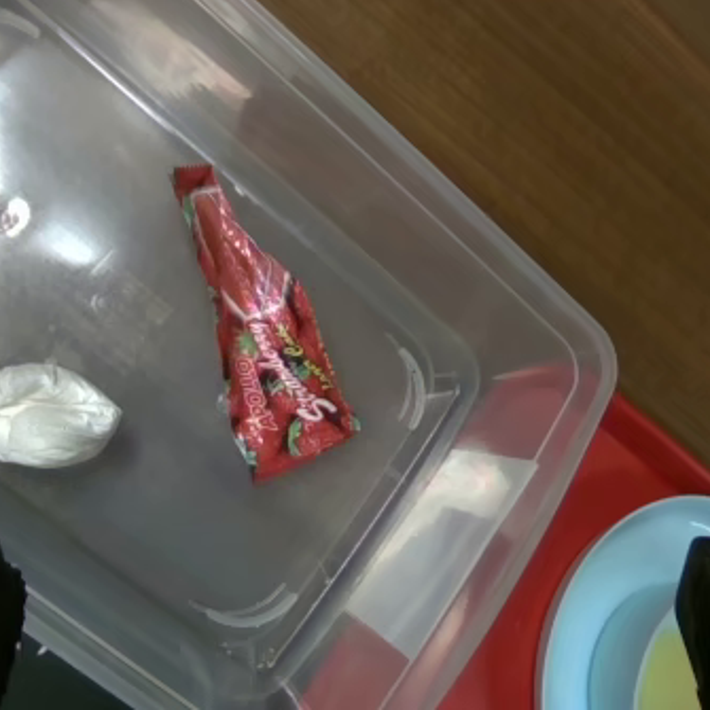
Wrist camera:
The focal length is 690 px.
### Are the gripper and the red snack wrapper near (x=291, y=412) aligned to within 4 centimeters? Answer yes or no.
no

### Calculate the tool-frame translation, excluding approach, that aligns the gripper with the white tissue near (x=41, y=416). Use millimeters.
111 to the left and 64 down

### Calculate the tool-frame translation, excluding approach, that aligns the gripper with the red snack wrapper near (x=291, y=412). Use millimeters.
26 to the left and 90 down

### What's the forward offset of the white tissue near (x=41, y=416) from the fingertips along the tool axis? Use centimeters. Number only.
13.6

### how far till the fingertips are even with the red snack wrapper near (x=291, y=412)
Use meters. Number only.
0.180

